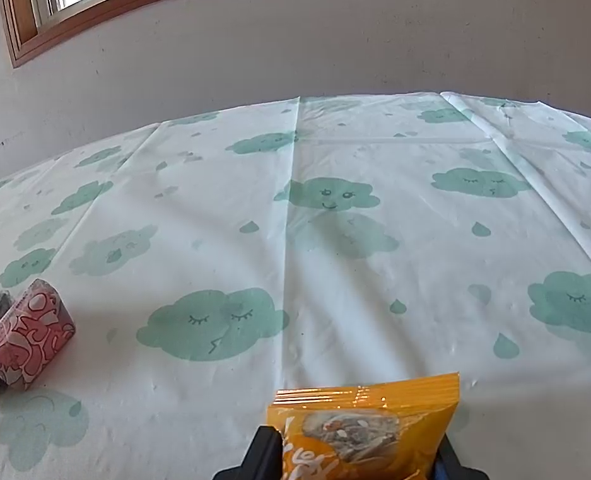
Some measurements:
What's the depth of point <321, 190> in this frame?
I'd say 26 cm.
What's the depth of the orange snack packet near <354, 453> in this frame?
I'd say 8 cm.
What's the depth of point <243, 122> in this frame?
I'd say 41 cm.
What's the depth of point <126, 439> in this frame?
I'd say 13 cm.
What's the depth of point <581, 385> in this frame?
I'd say 12 cm.
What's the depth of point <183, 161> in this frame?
I'd say 34 cm.
